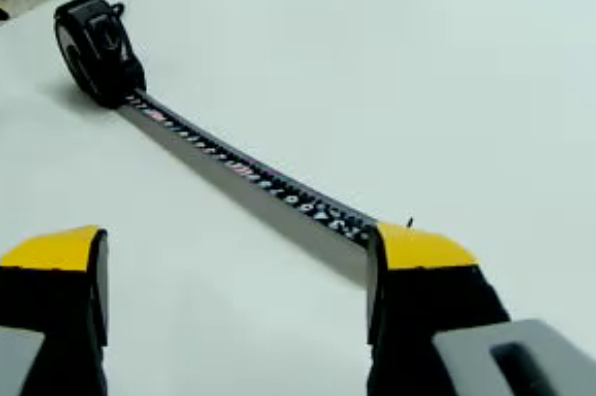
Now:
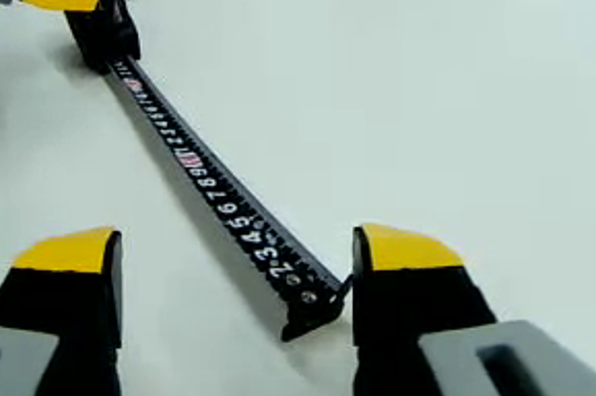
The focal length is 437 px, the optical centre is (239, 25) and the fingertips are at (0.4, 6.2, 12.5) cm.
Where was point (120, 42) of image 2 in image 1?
[127, 77]
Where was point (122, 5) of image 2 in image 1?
[127, 43]
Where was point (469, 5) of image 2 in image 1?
[425, 20]
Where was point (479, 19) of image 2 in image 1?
[437, 31]
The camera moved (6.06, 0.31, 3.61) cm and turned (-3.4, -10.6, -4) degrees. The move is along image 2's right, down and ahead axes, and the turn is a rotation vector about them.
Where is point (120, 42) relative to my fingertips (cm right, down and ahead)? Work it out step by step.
Match in image 1: (127, 77)
Lens distortion: small
Without the rotation = (127, 77) rotated by (3.4, 10.6, 4) degrees = (208, 45)
Disparity in x = 208 − 120 = 88 px
Pixels from centre = 208 − 239 = -31 px
Depth = (focal length × move right − pixels from centre × move ahead) ÷ disparity = (437 × 6.06 − (-31) × 3.61) ÷ 88 = (2648.22 − (-111.91)) ÷ 88 = 2760.13 ÷ 88 = 31.4 cm
Right of the camera ≈ -8.8 cm
Down from the camera ≈ 1.2 cm
From the fingertips = (right, down, depth) − fingertips = (-8.8, 1.2, 31.4) − (0.4, 6.2, 12.5) = (-9.2, -5.0, 18.9) cm
Is that point where the fingertips would close? no
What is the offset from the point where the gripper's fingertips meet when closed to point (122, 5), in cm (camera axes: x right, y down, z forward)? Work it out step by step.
Match in image 1: (127, 43)
Lens distortion: small
Without the rotation = (127, 43) rotated by (3.4, 10.6, 4) degrees = (210, 12)
Disparity in x = 210 − 122 = 88 px
Pixels from centre = 210 − 239 = -29 px
Depth = (focal length × move right − pixels from centre × move ahead) ÷ disparity = (437 × 6.06 − (-29) × 3.61) ÷ 88 = (2648.22 − (-104.69)) ÷ 88 = 2752.91 ÷ 88 = 31.3 cm
Right of the camera ≈ -8.6 cm
Down from the camera ≈ -1.5 cm
From the fingertips = (right, down, depth) − fingertips = (-8.6, -1.5, 31.3) − (0.4, 6.2, 12.5) = (-9.0, -7.7, 18.8) cm
Is that point where the fingertips would close? no
